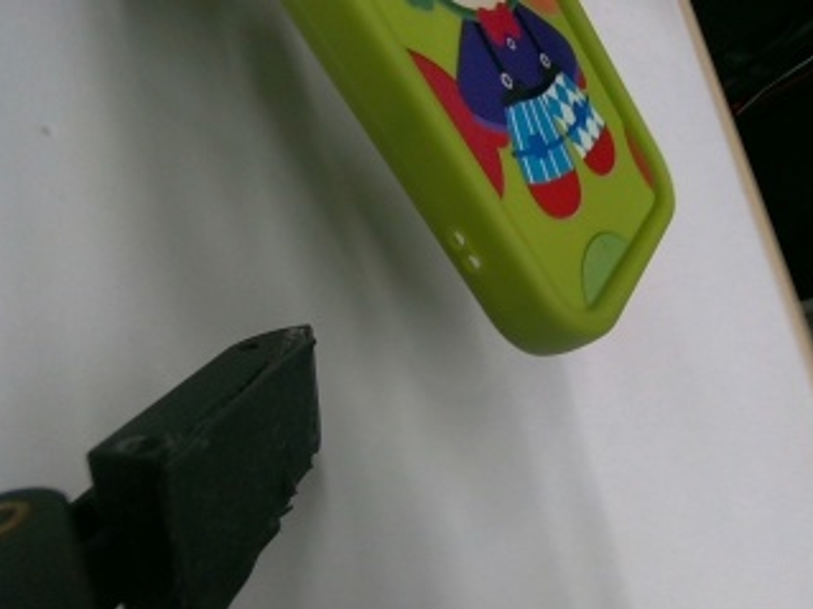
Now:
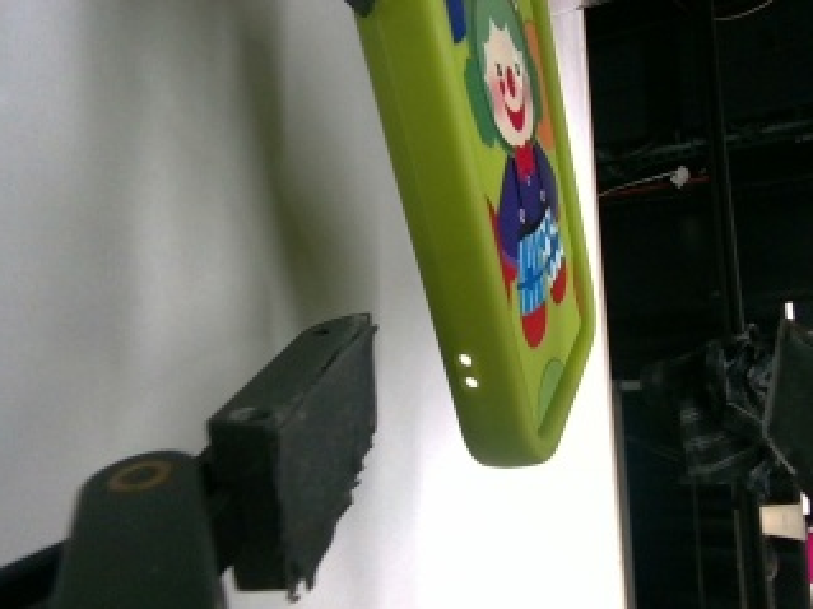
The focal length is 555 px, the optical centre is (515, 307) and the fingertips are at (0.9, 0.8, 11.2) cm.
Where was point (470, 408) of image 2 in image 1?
[485, 291]
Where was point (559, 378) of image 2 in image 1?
[622, 253]
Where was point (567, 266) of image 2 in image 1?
[612, 135]
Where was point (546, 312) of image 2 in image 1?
[579, 181]
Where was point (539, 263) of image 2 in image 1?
[552, 131]
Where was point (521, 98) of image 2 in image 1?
out of view
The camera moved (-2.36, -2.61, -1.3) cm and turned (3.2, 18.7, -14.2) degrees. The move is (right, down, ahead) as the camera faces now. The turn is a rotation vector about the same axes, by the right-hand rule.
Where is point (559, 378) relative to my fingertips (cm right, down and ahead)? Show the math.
Same point in image 1: (622, 253)
Lens distortion: small
With the camera's turn undone = (622, 253) rotated by (-3.2, -18.7, 14.2) degrees = (447, 290)
Shift in x = 447 - 559 = -112 px
Pixels from centre = 447 - 515 = -68 px
Depth = (focal length · move right - pixels from centre · move ahead) / shift = (555 · (-2.36) - (-68) · (-1.3)) / (-112) = (-1309.8 - 88.4) / (-112) = -1398.2 / (-112) = 12.5 cm
Right of the camera = (x - centre x) · depth / focal length = (559 - 515) · 12.5 / 555 = 1.0 cm
Down from the camera = (y - centre y) · depth / focal length = (378 - 307) · 12.5 / 555 = 1.6 cm
From the fingertips = (right, down, depth) - fingertips = (1.0, 1.6, 12.5) - (0.9, 0.8, 11.2) = (0.1, 0.8, 1.3) cm
Between the fingers? maybe
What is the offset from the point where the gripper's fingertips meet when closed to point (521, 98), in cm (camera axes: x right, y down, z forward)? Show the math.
Same point in image 1: out of view, so can't triangulate
Depth by eye ≈ 12.5 cm
Right of the camera = (x - centre x) · depth / focal length = (521 - 515) · 12.5 / 555 = 0.1 cm
Down from the camera = (y - centre y) · depth / focal length = (98 - 307) · 12.5 / 555 = -4.7 cm
From the fingertips = (right, down, depth) - fingertips = (0.1, -4.7, 12.5) - (0.9, 0.8, 11.2) = (-0.8, -5.5, 1.3) cm
Between the fingers? no
